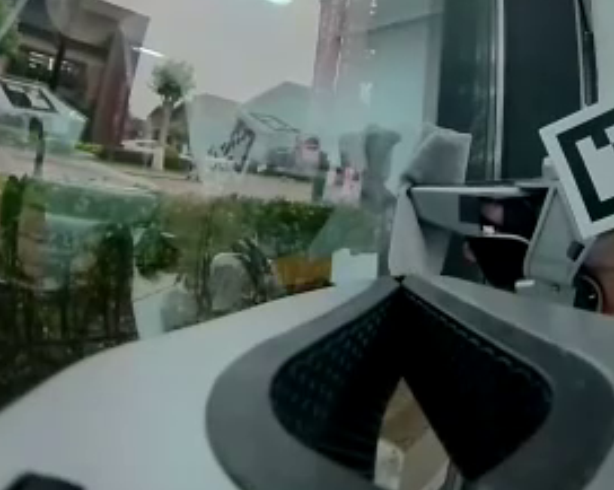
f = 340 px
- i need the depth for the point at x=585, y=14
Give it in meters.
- about 0.723 meters
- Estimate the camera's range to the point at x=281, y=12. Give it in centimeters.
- about 39.0 centimeters
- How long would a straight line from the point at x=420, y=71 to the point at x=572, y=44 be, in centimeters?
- about 26.0 centimeters
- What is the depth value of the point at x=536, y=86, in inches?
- about 14.8 inches
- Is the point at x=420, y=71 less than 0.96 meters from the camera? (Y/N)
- Y
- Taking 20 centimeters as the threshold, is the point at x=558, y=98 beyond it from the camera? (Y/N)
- Y
